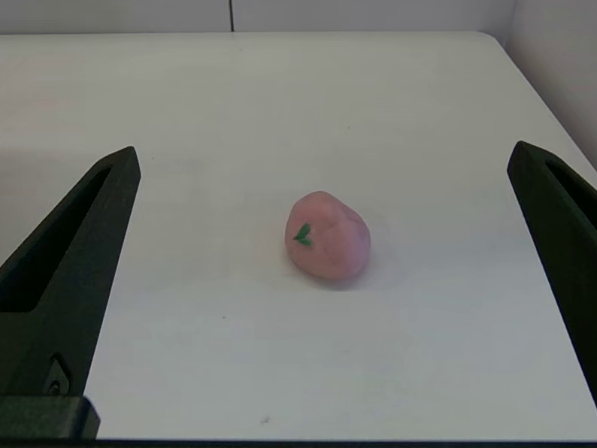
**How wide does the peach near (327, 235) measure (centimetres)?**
6.5

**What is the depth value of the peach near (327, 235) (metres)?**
0.332

